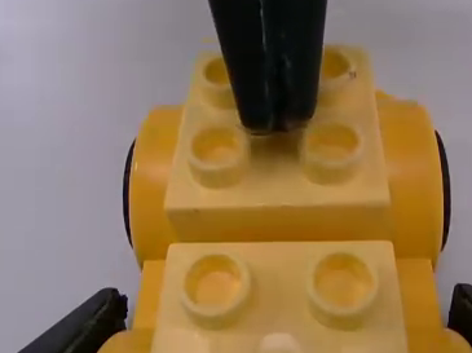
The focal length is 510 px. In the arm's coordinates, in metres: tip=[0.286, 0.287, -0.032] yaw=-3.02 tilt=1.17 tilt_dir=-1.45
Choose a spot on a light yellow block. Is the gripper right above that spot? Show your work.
Light yellow block: at (281, 338)
Spot straight below the gripper: (288, 317)
Offset right in the picture ~ 0.000 m
Offset up in the picture ~ -0.014 m
Picture right, in the arm's axes = (cos(yaw), sin(yaw)) = (cos(-3.02), sin(-3.02)) = (-0.993, -0.121)
Picture up, in the arm's axes = (-sin(yaw), cos(yaw)) = (0.121, -0.993)
Move = offset right * picture right + offset up * picture up = 0.000 * (-0.993, -0.121) + (-0.014) * (0.121, -0.993) = (-0.002, 0.014) m
Target = tip + move = (0.286, 0.287) + (-0.002, 0.014) = (0.284, 0.301) m
Length of the move = sqrt((-0.002)**2 + 0.014**2) = 0.014 m
Lined up (within 0.02 m)? 0.014 < 0.02, so yes
